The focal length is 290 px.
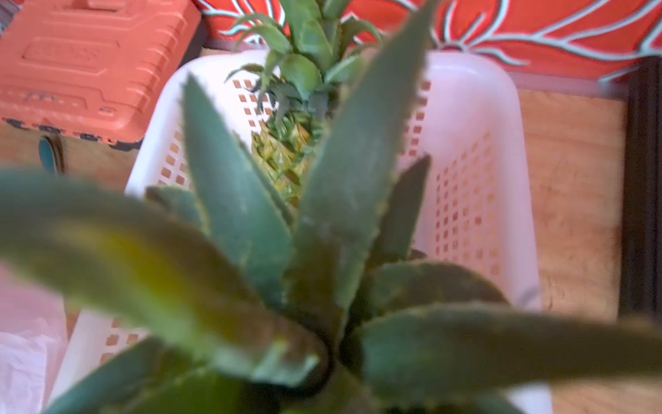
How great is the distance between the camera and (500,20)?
11.28 inches

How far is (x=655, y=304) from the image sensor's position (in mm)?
214

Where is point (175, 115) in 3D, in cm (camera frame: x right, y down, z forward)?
(-12.7, -7.0, 22.7)

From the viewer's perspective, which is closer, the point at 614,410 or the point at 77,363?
the point at 77,363

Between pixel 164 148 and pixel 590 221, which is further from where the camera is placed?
pixel 590 221

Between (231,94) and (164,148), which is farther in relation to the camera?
(231,94)

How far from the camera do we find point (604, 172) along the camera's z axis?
270 millimetres

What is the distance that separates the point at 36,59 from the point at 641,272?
652 mm

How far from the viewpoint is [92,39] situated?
0.338m

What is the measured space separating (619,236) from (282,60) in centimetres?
30.4

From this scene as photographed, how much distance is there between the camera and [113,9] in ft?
1.185

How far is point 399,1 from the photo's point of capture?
0.295 meters

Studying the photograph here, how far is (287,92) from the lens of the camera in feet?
0.567

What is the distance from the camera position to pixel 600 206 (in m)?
0.262

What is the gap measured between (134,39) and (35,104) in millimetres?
134

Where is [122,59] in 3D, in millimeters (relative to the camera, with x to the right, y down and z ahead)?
(-246, -162, 321)

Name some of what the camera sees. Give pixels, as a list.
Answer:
- pineapple [353, 148]
